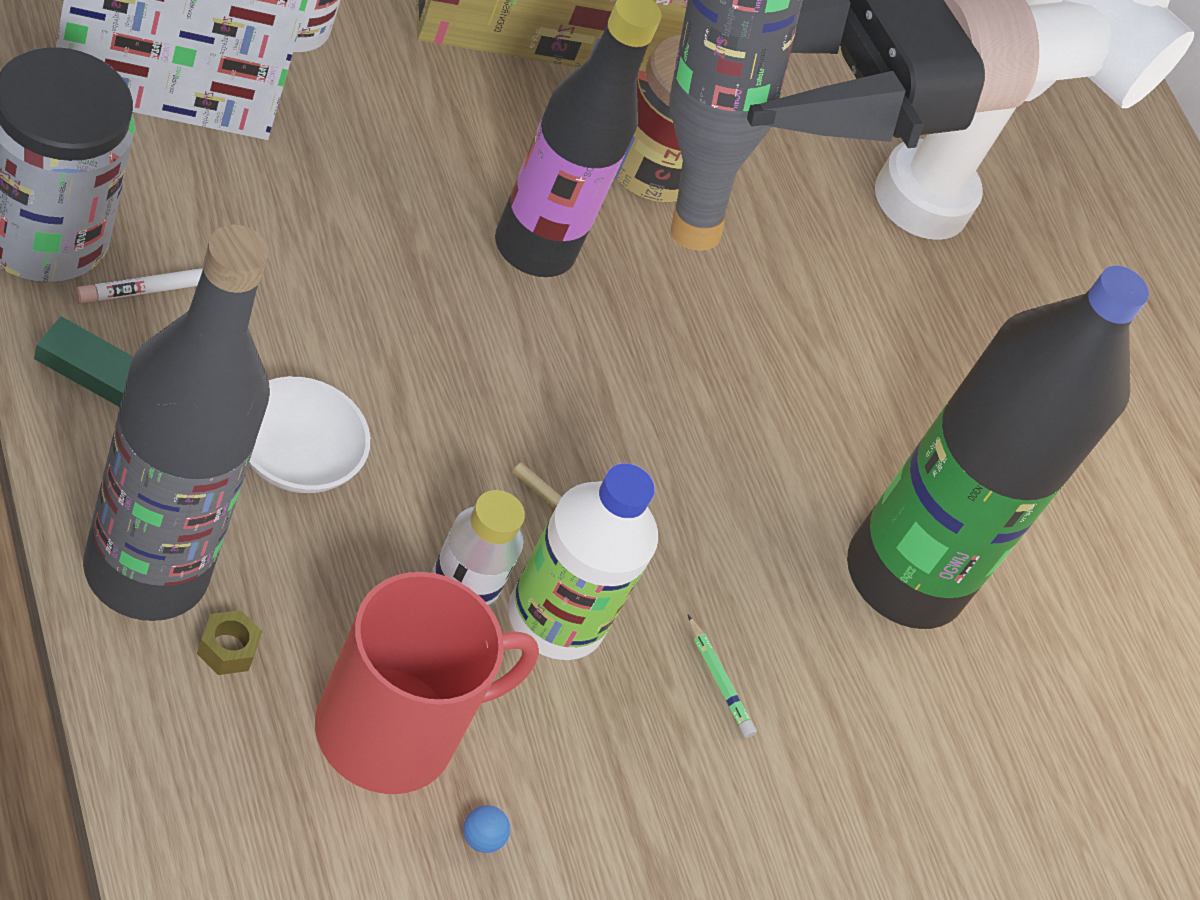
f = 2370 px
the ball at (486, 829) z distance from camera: 1.35 m
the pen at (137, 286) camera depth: 1.52 m
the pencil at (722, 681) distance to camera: 1.48 m
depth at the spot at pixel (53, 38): 1.63 m
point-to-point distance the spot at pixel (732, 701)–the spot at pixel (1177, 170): 0.70 m
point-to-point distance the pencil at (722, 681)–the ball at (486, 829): 0.21 m
